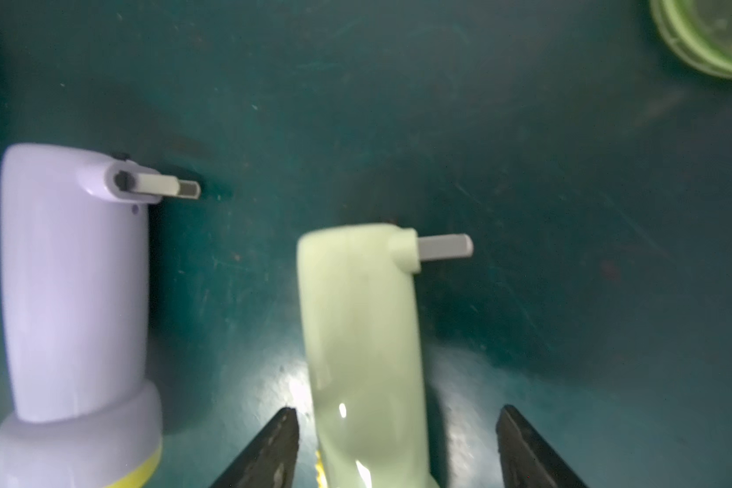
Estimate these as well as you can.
How far would my fingertips travel in a straight line to get to the pale green flashlight at (362, 364)? About 3.0 centimetres.
